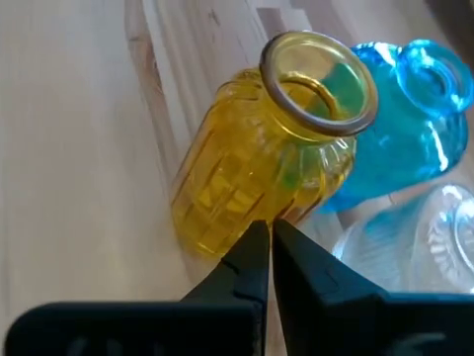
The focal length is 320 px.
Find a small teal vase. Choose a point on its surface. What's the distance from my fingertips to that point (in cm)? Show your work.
Where the fingertips would meet: at (269, 233), depth ~ 10.9 cm
Small teal vase: at (412, 143), depth ~ 12.4 cm
Ahead = object depth - fingertip depth = 12.4 - 10.9 = 1.5 cm
Right of the fingertips ~ 5.7 cm
Down from the fingertips ~ -3.2 cm
Straight-line distance = sqrt(ahead**2 + right**2 + down**2) = sqrt(1.5**2 + 5.7**2 + (-3.2)**2) = 6.7 cm
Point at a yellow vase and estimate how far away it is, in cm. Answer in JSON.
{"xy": [269, 161], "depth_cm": 10.5}
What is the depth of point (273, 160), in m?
0.105
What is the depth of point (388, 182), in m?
0.137
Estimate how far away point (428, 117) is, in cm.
12.2
